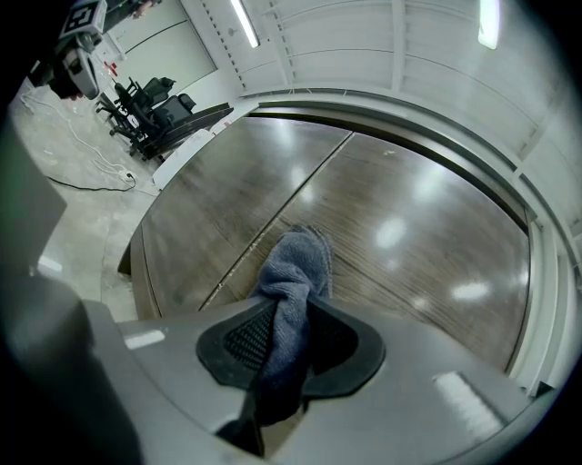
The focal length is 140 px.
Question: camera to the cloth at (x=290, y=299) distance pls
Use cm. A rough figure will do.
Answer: Around 9 centimeters.

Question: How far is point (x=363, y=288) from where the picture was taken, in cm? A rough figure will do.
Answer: Around 11 centimeters.

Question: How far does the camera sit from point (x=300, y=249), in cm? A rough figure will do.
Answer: Around 12 centimeters.

